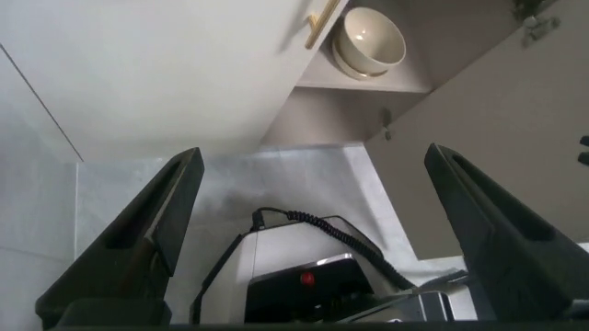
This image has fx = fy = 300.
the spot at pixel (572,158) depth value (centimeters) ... 49
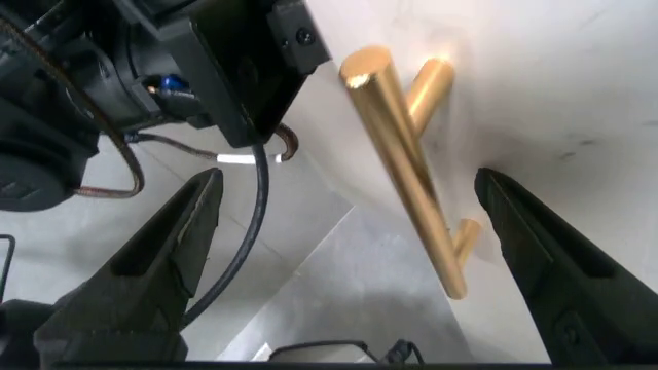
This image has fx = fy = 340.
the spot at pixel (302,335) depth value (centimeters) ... 78
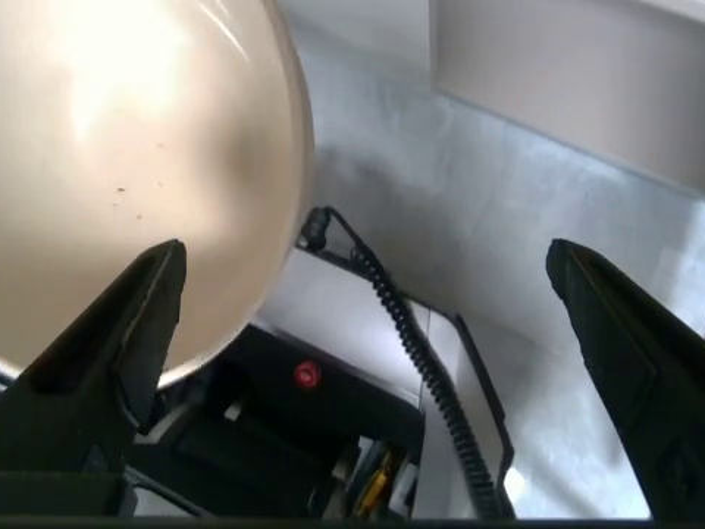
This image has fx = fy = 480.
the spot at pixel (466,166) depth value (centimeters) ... 71
